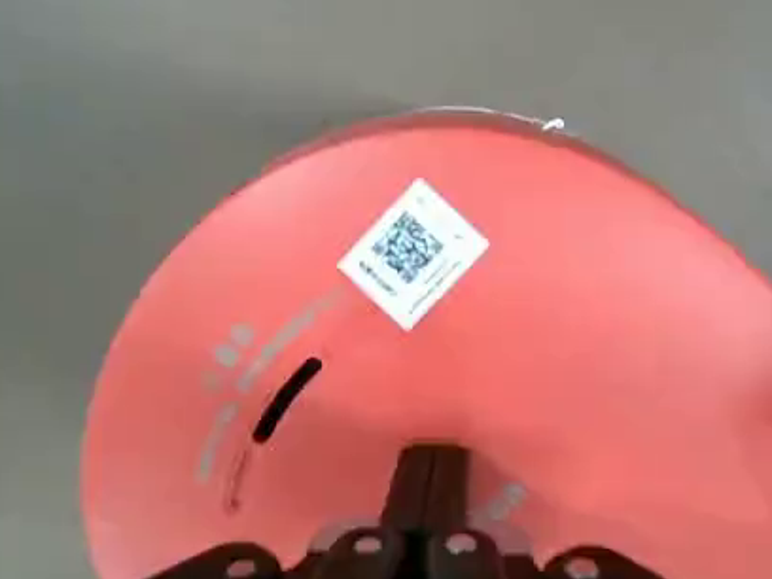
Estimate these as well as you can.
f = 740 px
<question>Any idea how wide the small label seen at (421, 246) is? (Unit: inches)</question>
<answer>Just about 1.0 in.</answer>
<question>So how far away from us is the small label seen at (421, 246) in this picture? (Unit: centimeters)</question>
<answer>It's 15.2 cm away.</answer>
